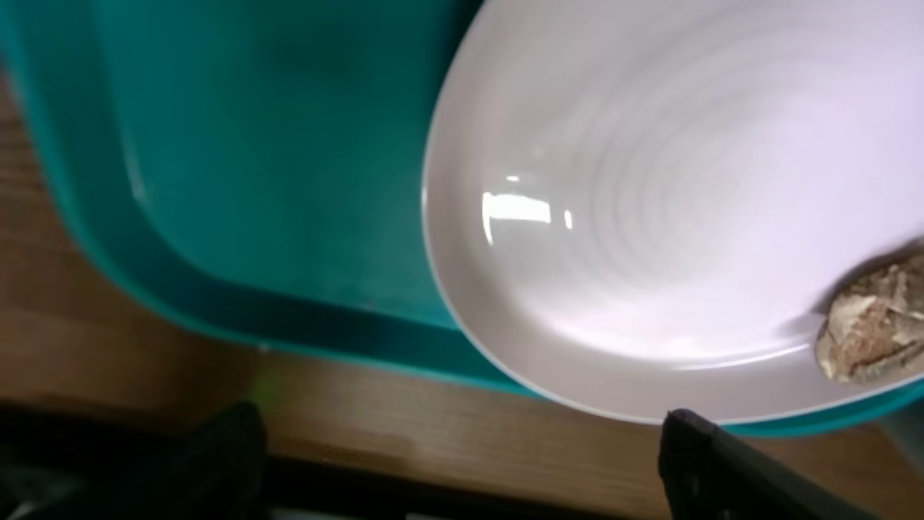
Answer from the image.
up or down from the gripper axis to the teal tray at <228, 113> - Up.
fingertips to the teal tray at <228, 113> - 4 inches.
